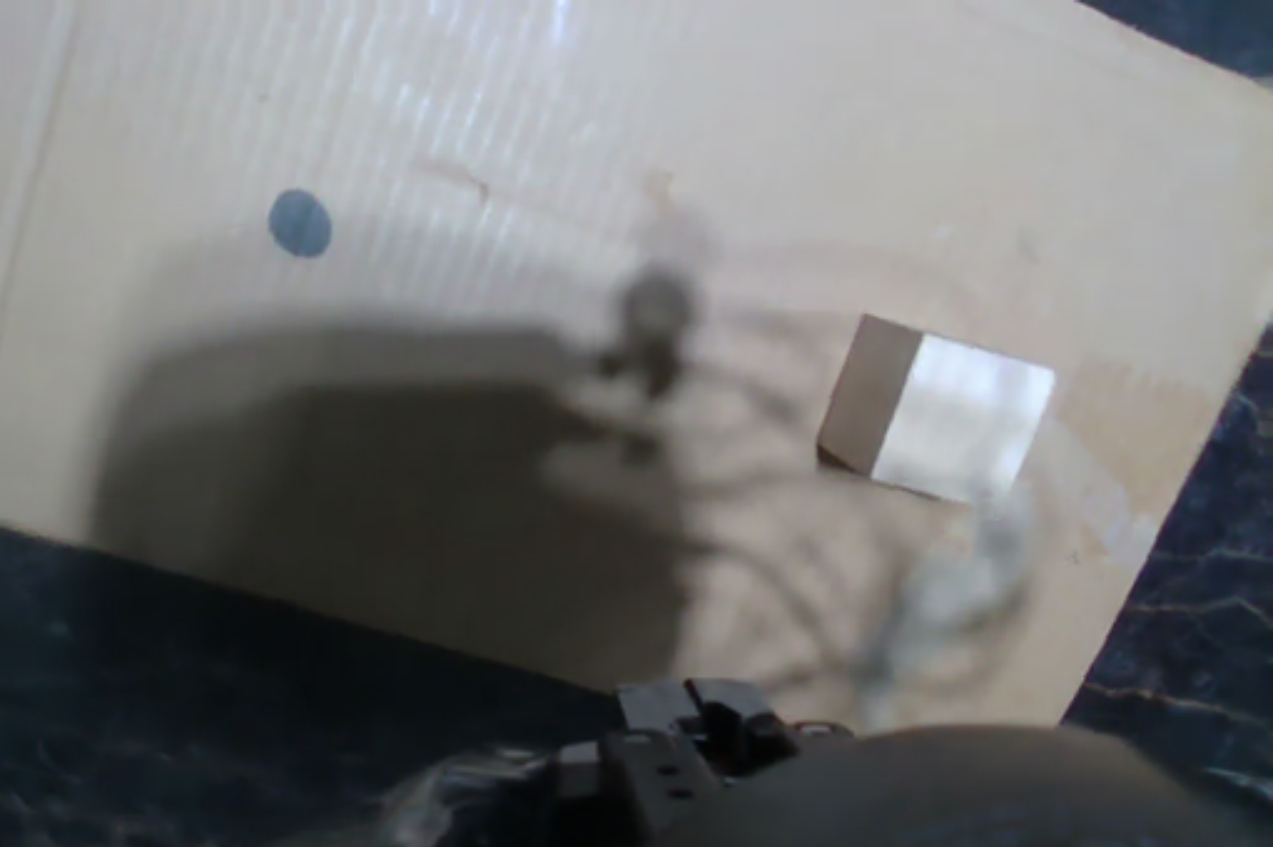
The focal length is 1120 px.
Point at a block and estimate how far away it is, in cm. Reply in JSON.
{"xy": [937, 402], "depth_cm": 36.9}
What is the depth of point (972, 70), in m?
0.391
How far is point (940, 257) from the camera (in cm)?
40.7
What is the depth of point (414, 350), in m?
0.398
